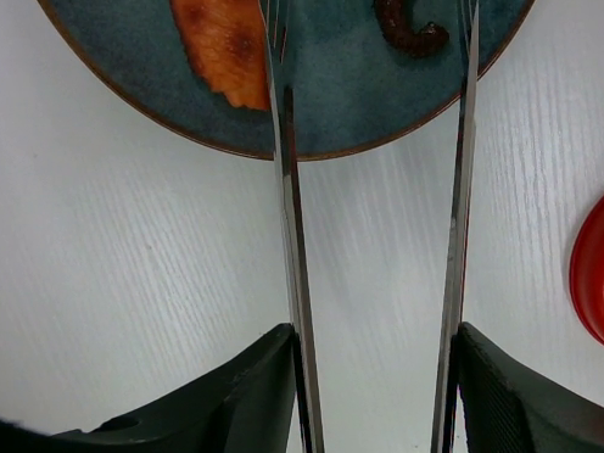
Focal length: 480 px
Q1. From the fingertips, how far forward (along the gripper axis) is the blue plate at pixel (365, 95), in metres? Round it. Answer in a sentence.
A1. The forward offset of the blue plate at pixel (365, 95) from the gripper's fingertips along the tool axis is 0.11 metres.

